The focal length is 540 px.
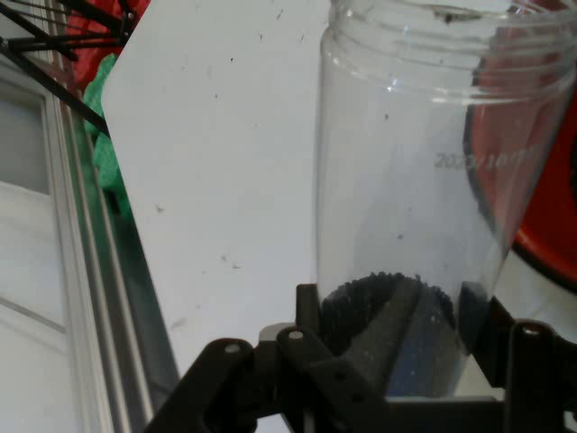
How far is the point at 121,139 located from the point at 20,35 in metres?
0.607

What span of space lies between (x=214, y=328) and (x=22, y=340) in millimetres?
338

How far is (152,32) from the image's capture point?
2.228 feet

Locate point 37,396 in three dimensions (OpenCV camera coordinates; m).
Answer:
(-0.273, 0.196, 0.599)

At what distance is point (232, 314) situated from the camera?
0.413 meters

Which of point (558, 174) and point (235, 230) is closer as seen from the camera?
point (558, 174)

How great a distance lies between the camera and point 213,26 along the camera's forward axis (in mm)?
563

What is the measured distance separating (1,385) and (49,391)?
0.049m

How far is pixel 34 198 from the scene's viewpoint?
0.836 meters

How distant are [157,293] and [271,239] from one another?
0.521 feet

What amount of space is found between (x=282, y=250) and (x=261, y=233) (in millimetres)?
32

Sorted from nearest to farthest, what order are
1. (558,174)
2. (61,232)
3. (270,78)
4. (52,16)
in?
(558,174), (270,78), (61,232), (52,16)

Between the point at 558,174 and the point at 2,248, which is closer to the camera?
the point at 558,174

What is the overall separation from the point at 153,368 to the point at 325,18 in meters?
0.471

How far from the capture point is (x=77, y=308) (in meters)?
0.658

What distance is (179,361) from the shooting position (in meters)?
0.448

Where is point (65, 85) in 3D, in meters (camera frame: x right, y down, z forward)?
(-0.410, -0.241, 1.012)

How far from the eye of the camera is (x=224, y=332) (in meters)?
0.415

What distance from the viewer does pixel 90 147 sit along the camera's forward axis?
897mm

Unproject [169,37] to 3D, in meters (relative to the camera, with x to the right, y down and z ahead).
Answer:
(-0.137, -0.207, 0.636)

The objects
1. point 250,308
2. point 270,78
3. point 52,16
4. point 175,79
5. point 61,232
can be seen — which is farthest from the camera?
point 52,16

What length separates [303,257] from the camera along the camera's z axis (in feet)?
1.217

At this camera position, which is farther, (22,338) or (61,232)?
(61,232)
